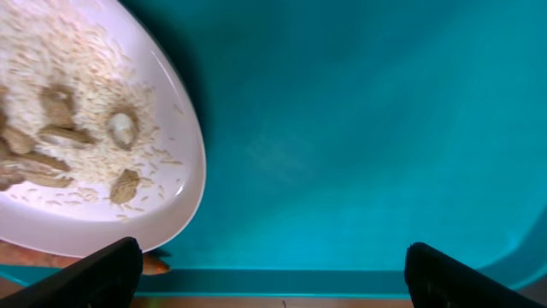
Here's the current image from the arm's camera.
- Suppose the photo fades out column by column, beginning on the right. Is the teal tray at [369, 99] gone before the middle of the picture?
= yes
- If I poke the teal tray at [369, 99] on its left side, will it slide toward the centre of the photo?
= no
